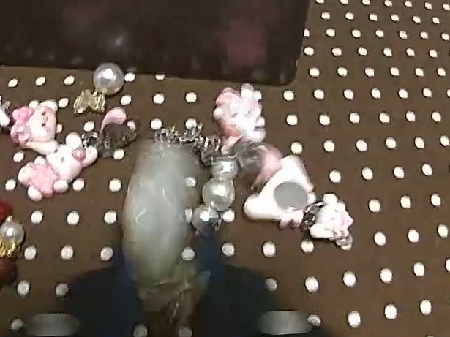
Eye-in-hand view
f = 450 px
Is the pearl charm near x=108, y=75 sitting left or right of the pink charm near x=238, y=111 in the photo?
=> Left.
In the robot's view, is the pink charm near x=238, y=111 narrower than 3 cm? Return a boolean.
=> True
